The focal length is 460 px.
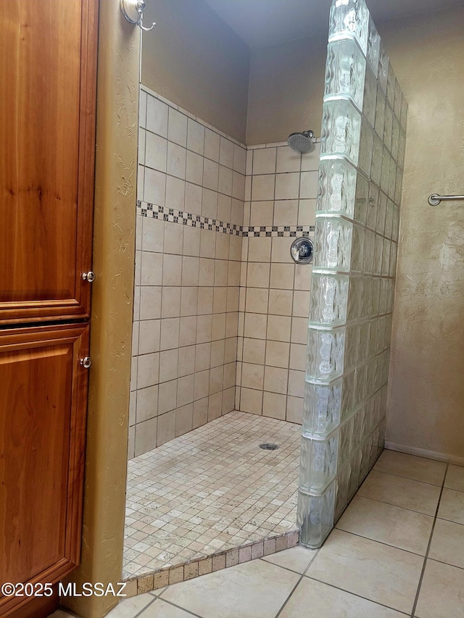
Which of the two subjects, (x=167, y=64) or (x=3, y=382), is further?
(x=167, y=64)

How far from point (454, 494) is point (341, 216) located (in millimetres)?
1560

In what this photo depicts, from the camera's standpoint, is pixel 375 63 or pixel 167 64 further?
pixel 167 64

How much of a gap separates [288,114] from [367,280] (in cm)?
150

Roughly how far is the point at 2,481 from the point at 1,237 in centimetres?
57

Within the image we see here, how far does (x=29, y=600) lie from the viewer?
1217 mm

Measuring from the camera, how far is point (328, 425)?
5.73 ft

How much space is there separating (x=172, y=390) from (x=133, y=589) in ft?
4.00

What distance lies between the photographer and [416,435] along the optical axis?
2.75 m

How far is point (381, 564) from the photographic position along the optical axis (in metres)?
1.70

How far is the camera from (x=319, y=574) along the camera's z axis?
162 cm

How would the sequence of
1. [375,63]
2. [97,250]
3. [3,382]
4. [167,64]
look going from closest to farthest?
[3,382] → [97,250] → [375,63] → [167,64]

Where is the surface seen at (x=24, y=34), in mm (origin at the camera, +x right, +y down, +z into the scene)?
(-464, -614, 1020)

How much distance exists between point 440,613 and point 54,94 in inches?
74.4

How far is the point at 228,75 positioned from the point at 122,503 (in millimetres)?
2615

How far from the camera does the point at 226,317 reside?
10.1 ft

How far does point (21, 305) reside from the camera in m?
1.07

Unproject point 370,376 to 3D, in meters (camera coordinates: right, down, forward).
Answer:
(0.70, 0.34, 2.32)

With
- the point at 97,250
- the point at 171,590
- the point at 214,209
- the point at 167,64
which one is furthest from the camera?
the point at 214,209

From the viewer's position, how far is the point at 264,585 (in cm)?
155

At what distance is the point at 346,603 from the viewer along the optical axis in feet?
4.87

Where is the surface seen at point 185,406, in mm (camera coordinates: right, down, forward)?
(-275, 584, 2721)

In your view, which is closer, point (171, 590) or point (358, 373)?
point (171, 590)
